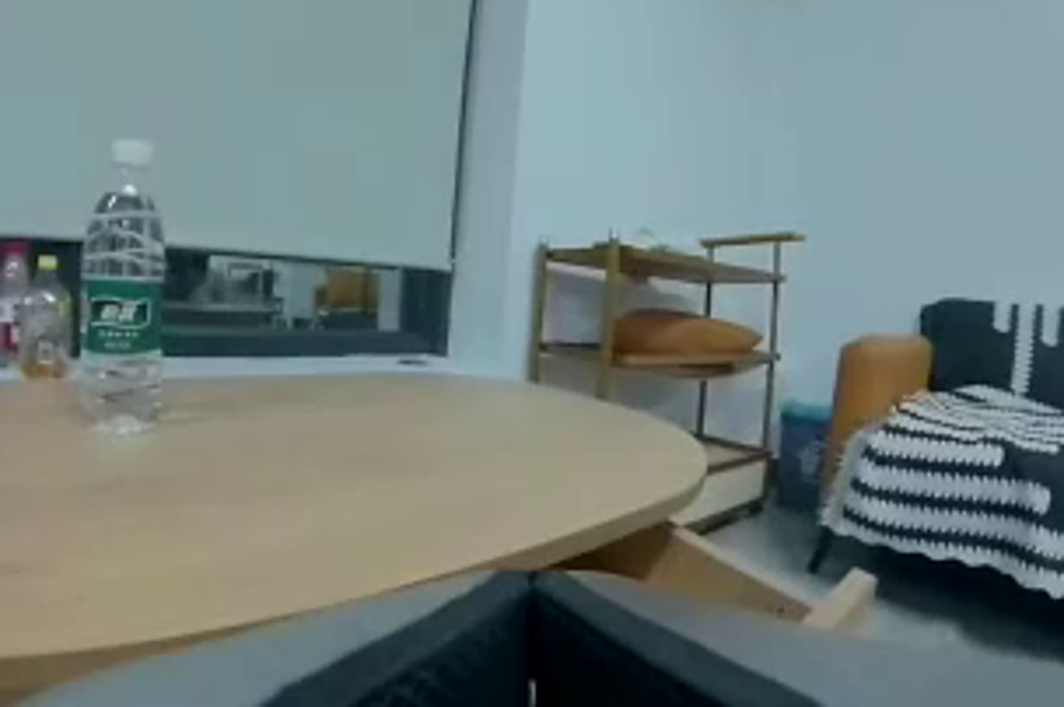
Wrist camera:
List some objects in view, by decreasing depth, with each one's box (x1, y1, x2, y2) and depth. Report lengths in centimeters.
1. wooden shelf rack: [528, 231, 805, 476], 173.3 cm
2. orange cushion: [612, 308, 760, 357], 130.0 cm
3. clear plastic water bottle: [80, 140, 164, 430], 34.7 cm

